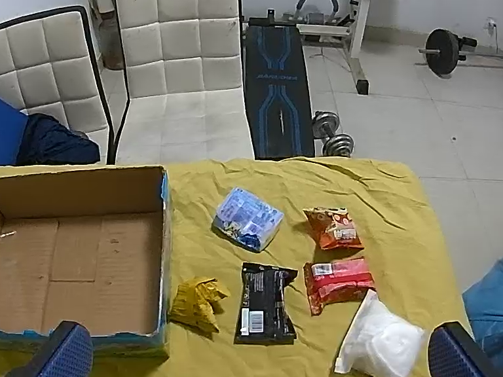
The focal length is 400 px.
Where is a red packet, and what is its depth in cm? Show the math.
Position in the image: (338, 283)
Opposite edges: (306, 290), (373, 278)
Span in pixels = √((373 − 306)² + (290 − 278)²) = 68 px
Actual span ≈ 10.2 cm
Distance = focal length × actual span ÷ span in pixels = 400 × 10.2 ÷ 68 = 60.0 cm
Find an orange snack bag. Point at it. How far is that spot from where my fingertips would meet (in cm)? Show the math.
Where the fingertips would meet: at (263, 320), depth ≈ 12.9 cm
Orange snack bag: at (333, 228), depth ≈ 61.8 cm
Ahead = object depth − fingertip depth = 61.8 − 12.9 = 48.9 cm
Right of the fingertips ≈ 11.3 cm
Down from the fingertips ≈ -0.7 cm
Total distance = √(ahead² + right² + down²) = √(48.9² + 11.3² + (-0.7)²) = 50.2 cm
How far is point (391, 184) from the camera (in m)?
0.728
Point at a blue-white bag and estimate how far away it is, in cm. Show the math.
Position in the image: (248, 217)
Opposite edges: (221, 204), (273, 237)
Span in pixels = √((273 − 221)² + (237 − 204)²) = 62 px
Actual span ≈ 9.9 cm
Distance = focal length × actual span ÷ span in pixels = 400 × 9.9 ÷ 62 = 63.9 cm
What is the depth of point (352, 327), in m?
0.538
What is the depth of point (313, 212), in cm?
63.7
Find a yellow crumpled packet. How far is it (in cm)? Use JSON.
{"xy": [198, 301], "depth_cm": 54.4}
